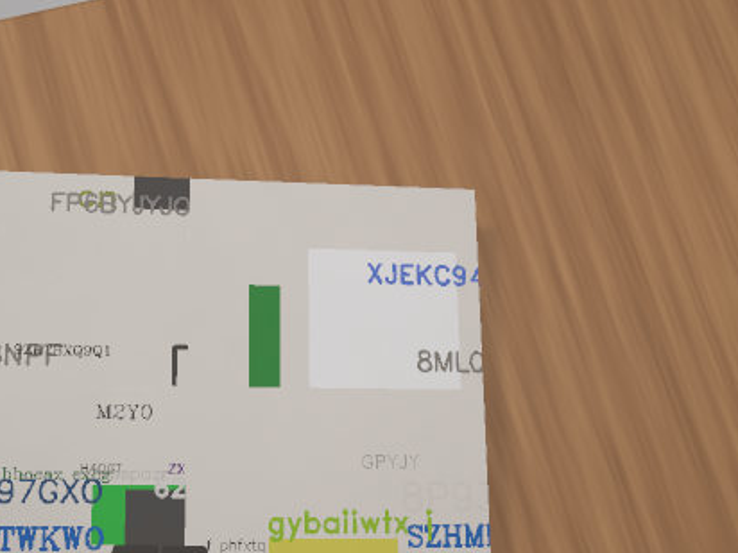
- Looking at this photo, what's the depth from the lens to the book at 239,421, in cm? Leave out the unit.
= 22.9
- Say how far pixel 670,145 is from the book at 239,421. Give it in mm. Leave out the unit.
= 167
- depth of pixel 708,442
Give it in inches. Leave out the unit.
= 11.1
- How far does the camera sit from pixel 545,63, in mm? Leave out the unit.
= 291
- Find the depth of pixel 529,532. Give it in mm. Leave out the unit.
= 261
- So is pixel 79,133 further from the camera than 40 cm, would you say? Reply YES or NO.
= NO
